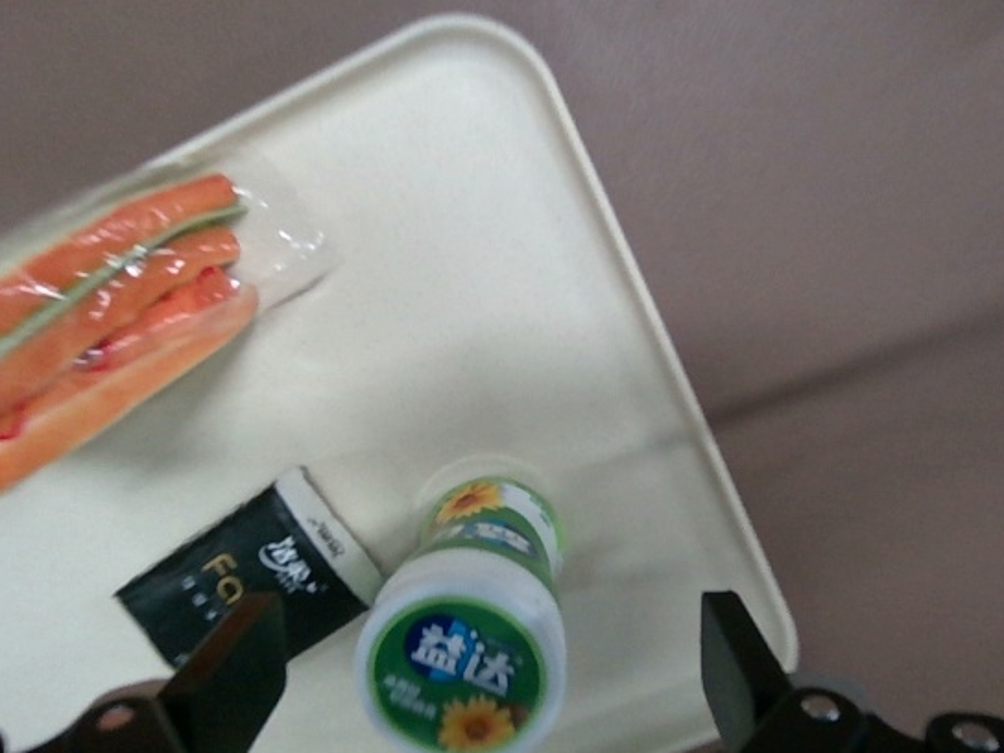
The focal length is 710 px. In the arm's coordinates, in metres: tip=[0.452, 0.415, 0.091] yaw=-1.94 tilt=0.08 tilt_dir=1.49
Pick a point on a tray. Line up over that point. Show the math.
Tray: at (484, 318)
Going straight down, the gripper lands at: (538, 461)
Gap right in the picture: about -0.018 m
Gap up in the picture: about 0.052 m
Picture right, in the arm's axes = (cos(yaw), sin(yaw)) = (cos(-1.94), sin(-1.94)) = (-0.361, -0.933)
Picture up, in the arm's axes = (-sin(yaw), cos(yaw)) = (0.933, -0.361)
Move = gap right * picture right + gap up * picture up = -0.018 * (-0.361, -0.933) + 0.052 * (0.933, -0.361) = (0.055, -0.002) m
Goal = tip + move = (0.452, 0.415) + (0.055, -0.002) = (0.507, 0.413) m
Distance to move = sqrt(0.055^2 + (-0.002)^2) = 0.055 m
Lined up before the move (within 0.02 m)? 0.055 >= 0.02, so no
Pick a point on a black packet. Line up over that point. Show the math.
Black packet: at (283, 543)
Going straight down, the gripper lands at: (538, 461)
Gap right in the picture: about -0.083 m
Gap up in the picture: about -0.019 m
Picture right, in the arm's axes = (cos(yaw), sin(yaw)) = (cos(-1.94), sin(-1.94)) = (-0.361, -0.933)
Picture up, in the arm's axes = (-sin(yaw), cos(yaw)) = (0.933, -0.361)
Move = gap right * picture right + gap up * picture up = -0.083 * (-0.361, -0.933) + (-0.019) * (0.933, -0.361) = (0.012, 0.084) m
Goal = tip + move = (0.452, 0.415) + (0.012, 0.084) = (0.464, 0.499) m
Distance to move = sqrt(0.012^2 + 0.084^2) = 0.085 m
Lined up before the move (within 0.02 m)? 0.085 >= 0.02, so no
